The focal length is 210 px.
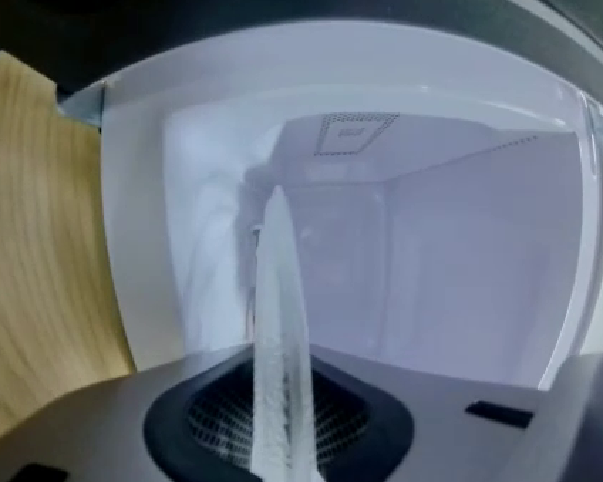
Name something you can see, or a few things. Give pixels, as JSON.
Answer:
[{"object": "turntable plate", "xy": [278, 376]}]

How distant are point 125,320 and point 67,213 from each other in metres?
0.049

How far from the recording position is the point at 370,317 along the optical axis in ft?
1.133

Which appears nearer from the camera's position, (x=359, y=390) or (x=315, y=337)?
(x=359, y=390)

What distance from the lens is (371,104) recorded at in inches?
2.55

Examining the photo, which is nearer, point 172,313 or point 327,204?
point 172,313

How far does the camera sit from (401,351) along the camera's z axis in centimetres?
29.4

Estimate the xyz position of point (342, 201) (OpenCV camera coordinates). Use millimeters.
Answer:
(63, -61, 330)

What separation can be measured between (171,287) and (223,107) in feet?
0.211

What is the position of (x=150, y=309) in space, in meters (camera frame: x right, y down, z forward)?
(-0.055, 0.026, 0.065)

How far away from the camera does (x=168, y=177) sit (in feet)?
0.200

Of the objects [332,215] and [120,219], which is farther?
[332,215]

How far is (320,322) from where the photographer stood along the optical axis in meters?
0.343

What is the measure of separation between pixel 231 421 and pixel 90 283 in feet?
0.280

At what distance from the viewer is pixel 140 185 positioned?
0.190ft

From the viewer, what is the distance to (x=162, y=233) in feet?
0.200

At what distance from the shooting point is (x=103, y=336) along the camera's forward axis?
0.222 ft

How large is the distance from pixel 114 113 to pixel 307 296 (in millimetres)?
328
